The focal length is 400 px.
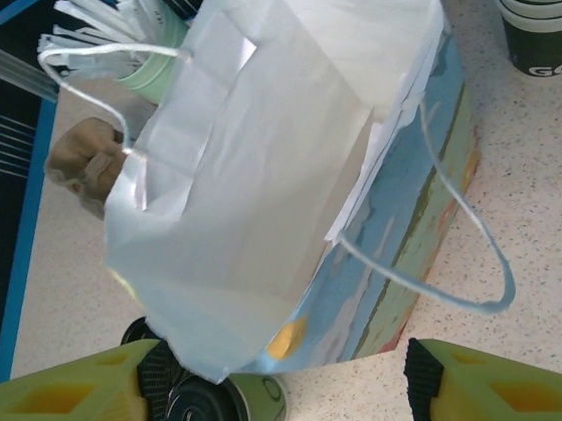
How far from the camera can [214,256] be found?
0.947ft

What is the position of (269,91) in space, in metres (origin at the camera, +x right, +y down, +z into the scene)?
(-0.008, -0.088, 0.292)

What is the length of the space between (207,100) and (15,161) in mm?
752

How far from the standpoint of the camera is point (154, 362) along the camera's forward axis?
85 mm

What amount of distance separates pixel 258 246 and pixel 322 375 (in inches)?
6.95

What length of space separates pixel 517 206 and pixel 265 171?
0.768 feet

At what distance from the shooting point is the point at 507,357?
335 millimetres

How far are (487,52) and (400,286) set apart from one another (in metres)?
0.271

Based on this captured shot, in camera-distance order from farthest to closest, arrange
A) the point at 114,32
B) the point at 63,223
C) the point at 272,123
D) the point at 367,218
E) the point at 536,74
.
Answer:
the point at 63,223
the point at 114,32
the point at 536,74
the point at 272,123
the point at 367,218

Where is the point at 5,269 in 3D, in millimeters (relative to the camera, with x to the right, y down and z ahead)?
(-546, 118, 771)

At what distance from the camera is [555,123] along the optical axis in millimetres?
358

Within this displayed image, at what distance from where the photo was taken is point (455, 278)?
37.1 centimetres

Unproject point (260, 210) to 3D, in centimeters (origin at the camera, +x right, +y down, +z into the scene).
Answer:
(-1.6, 0.0, 32.3)

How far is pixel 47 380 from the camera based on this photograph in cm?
7.1

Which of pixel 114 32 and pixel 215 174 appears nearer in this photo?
pixel 215 174

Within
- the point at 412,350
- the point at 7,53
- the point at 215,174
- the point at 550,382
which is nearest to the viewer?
the point at 550,382

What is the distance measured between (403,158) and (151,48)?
154mm

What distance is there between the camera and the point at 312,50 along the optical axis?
304 millimetres

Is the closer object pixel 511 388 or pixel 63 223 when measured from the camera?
pixel 511 388

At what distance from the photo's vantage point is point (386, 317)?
12.13 inches

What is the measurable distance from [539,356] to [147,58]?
476mm

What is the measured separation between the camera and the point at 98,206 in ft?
1.663
